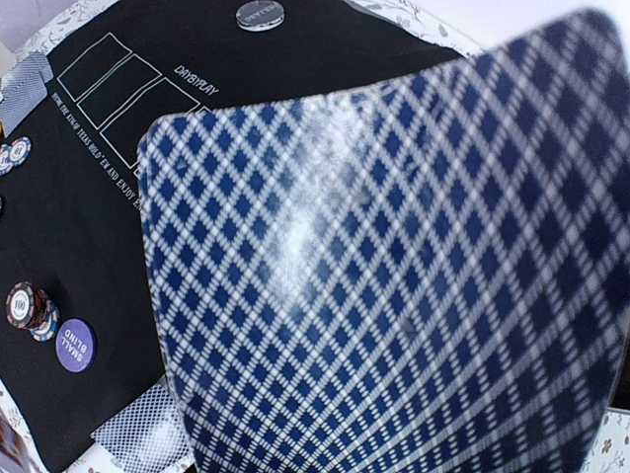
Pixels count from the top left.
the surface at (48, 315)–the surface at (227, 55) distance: 12.7in
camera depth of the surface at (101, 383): 8.7in
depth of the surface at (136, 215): 10.6in
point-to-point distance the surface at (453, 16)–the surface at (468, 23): 0.9in
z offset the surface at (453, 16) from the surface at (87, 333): 5.1in
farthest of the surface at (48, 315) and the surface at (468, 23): the surface at (468, 23)
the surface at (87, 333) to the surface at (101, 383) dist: 1.7in
